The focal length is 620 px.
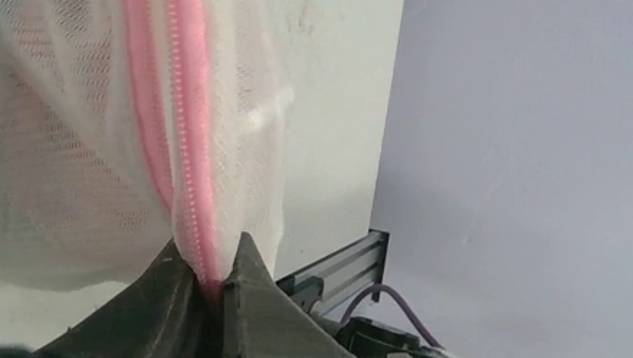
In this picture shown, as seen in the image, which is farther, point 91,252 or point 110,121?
point 91,252

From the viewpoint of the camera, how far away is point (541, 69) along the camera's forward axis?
2.342 ft

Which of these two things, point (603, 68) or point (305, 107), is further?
point (603, 68)

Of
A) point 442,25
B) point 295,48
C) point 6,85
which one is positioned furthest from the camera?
point 442,25

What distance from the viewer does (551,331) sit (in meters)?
0.734

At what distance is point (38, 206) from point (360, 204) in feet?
1.824

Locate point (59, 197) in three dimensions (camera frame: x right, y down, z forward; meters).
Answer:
(-0.071, 0.005, 0.165)

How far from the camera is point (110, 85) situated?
13.1 cm

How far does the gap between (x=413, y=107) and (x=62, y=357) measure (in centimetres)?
72.3

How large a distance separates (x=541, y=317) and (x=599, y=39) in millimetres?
309

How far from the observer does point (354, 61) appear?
60.8 centimetres

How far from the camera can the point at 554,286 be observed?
729 mm

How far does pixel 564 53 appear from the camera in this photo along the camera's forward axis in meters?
0.703

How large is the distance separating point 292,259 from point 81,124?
17.00 inches

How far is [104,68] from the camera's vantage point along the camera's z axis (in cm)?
13.3

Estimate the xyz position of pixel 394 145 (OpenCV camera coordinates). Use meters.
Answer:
(0.093, -0.041, 0.784)

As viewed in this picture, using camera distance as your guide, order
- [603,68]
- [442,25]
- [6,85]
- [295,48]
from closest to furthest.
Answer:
[6,85]
[295,48]
[603,68]
[442,25]

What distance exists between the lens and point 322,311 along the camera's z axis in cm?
65.7

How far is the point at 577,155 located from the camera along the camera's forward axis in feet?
2.321

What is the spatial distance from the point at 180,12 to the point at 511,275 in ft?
2.288

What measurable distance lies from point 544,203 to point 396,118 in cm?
19.3

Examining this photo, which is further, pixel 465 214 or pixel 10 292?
pixel 465 214

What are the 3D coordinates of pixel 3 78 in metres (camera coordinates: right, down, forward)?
(-0.085, -0.027, 0.159)
